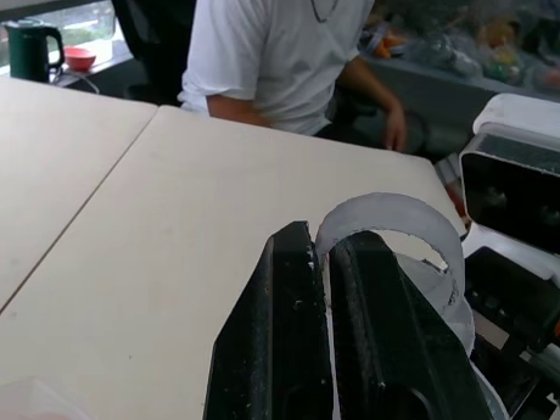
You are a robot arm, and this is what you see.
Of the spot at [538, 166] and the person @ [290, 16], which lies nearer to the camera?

The spot at [538, 166]

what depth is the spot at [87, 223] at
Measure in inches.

15.7 in

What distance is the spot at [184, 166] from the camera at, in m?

0.513 m

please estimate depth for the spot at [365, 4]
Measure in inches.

40.6 in

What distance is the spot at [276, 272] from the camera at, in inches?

2.9 in

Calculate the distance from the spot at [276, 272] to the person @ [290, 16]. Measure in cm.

90.6 cm

